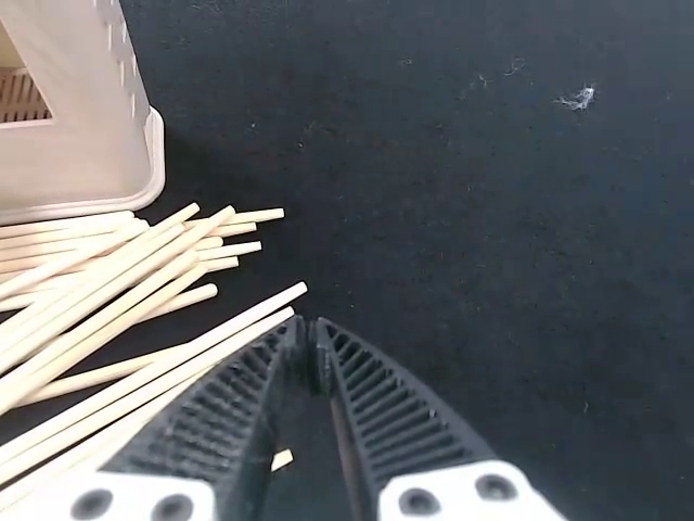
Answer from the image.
point (194,259) range from camera: 212mm
depth at point (545,192): 245mm
viewer distance to point (22,452): 170mm
estimated depth of point (115,183): 218mm
estimated depth of point (282,343): 124mm
measured distance point (282,343) to point (194,259): 102mm
point (188,23) camera depth: 301mm
